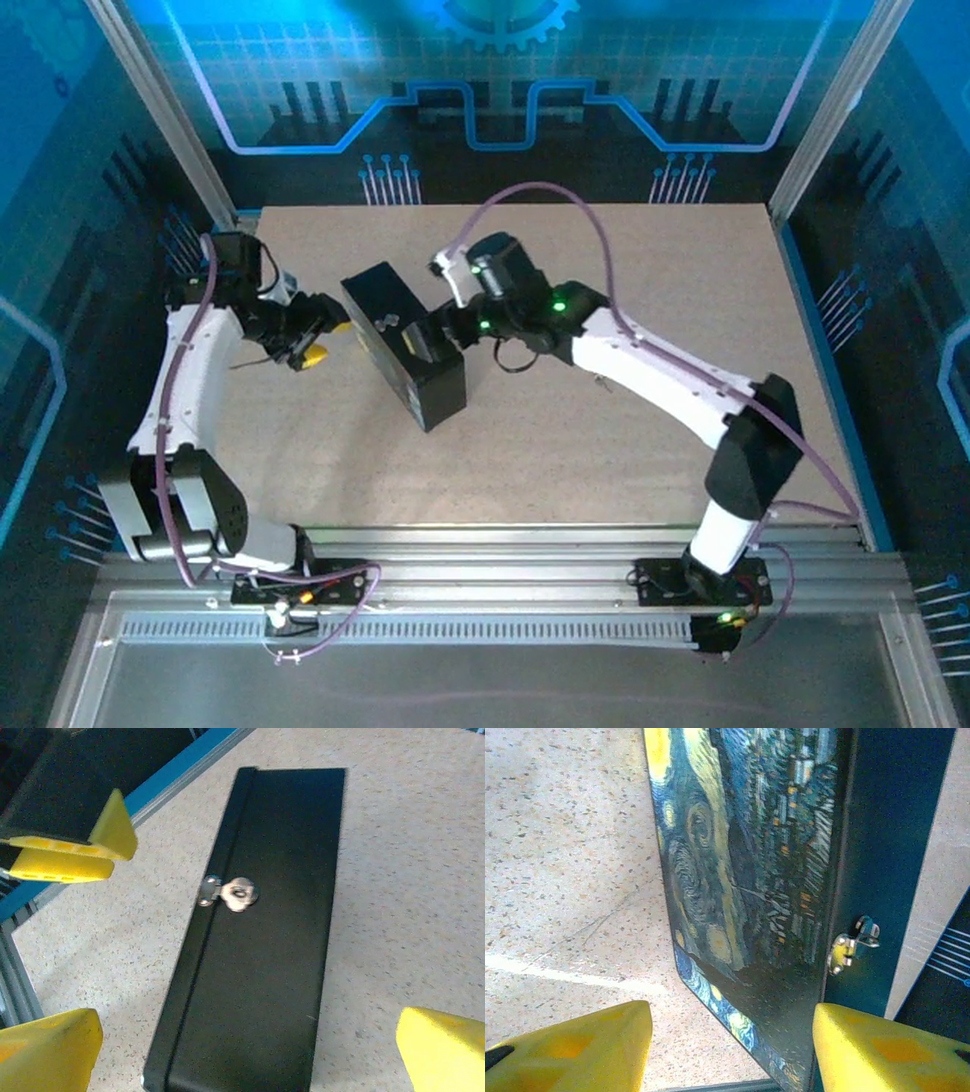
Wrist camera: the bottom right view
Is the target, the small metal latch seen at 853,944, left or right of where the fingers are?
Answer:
right
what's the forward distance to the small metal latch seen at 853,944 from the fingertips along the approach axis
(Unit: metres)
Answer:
0.050 meters
